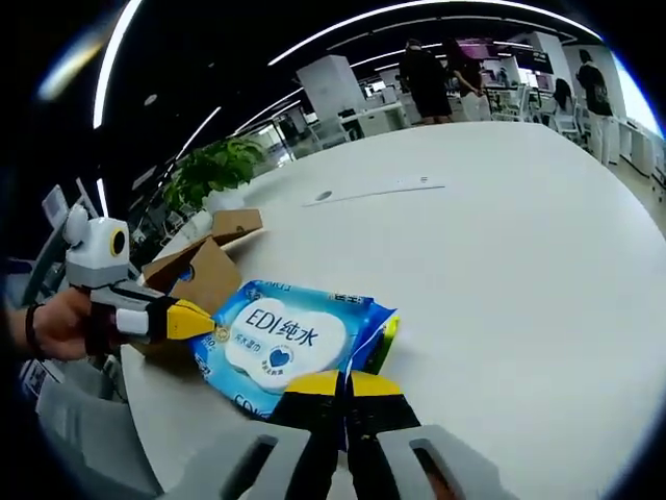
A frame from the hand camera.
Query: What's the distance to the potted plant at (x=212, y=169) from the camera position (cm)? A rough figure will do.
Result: 57 cm
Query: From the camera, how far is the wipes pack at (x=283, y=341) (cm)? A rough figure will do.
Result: 15 cm
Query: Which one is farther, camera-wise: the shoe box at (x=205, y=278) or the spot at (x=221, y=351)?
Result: the shoe box at (x=205, y=278)
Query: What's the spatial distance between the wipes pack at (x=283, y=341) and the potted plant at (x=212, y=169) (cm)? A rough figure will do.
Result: 68 cm
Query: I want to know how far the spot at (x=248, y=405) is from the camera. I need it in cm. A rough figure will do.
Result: 12 cm
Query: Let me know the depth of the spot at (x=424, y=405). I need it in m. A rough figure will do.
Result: 0.12 m
